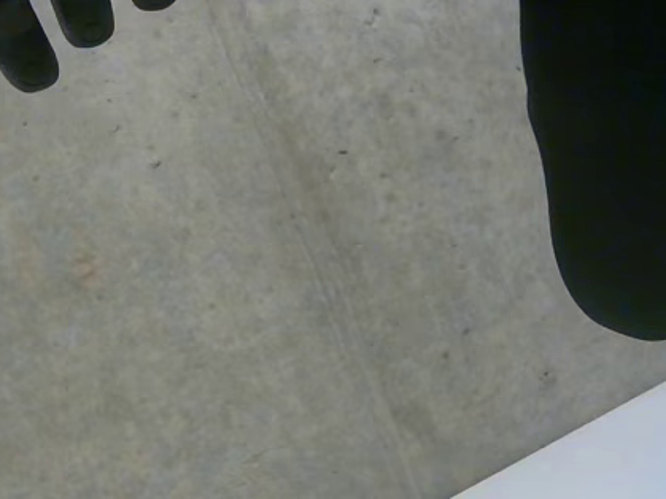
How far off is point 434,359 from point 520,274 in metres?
0.156

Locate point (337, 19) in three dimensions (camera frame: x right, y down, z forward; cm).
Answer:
(0.5, -28.1, 75.4)

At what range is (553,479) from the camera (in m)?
0.720

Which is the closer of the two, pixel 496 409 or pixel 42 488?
pixel 42 488

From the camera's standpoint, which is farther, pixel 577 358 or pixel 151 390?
pixel 577 358

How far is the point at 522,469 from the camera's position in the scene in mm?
762

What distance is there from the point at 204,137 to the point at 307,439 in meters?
0.365

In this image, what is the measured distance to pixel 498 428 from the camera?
2.573ft

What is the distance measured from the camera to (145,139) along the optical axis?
683 mm

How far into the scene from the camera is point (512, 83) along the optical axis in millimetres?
816

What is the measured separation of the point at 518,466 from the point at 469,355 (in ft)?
0.464

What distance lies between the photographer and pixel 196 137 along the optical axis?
0.700 m

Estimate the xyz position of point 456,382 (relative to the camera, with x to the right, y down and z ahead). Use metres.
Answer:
(0.147, 0.159, 0.773)

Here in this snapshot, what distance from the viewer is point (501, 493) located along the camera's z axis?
2.387 ft

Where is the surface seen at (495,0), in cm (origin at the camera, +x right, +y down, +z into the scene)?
(20.8, -32.3, 81.5)

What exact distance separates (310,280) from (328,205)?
0.297ft

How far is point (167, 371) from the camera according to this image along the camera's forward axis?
26.73 inches

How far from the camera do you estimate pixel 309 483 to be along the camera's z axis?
2.351 feet

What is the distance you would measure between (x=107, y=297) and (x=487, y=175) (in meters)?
0.481

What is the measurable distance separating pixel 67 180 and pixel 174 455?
12.73 inches
